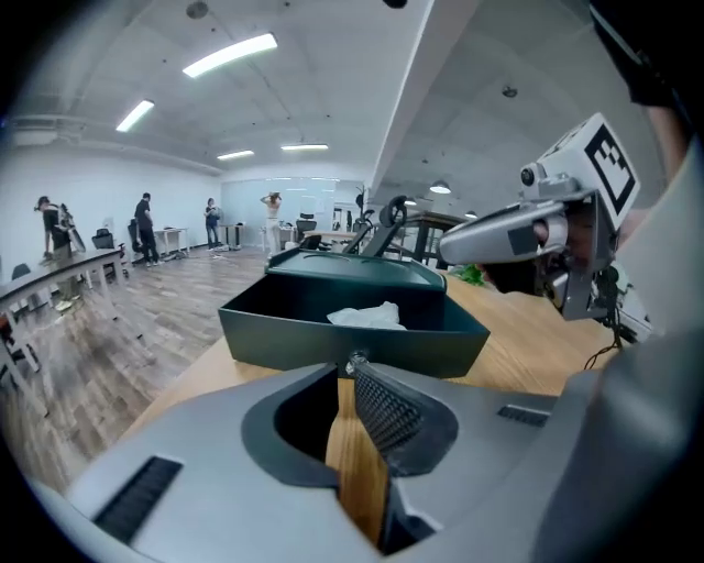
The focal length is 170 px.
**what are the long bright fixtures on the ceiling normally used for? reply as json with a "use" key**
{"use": "lighting up the room"}

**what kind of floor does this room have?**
greyish wood-look planks

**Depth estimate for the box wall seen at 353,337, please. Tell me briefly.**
Approximately 13.8 centimetres.

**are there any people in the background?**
yes, a few people are standing around on the left side of the room.

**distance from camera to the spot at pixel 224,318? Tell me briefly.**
13.4 centimetres.

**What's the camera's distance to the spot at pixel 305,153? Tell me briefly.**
441.2 centimetres, roughly.

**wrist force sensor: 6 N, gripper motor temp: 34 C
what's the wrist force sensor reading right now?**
6 N

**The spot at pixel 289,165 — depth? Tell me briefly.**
It's 459.2 centimetres away.

